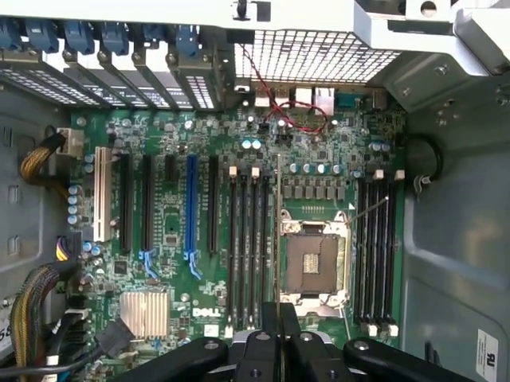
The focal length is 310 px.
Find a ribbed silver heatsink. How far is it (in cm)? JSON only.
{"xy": [144, 312], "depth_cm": 29.5}
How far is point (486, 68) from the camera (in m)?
0.171
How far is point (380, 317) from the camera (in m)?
0.306
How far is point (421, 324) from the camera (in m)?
0.280
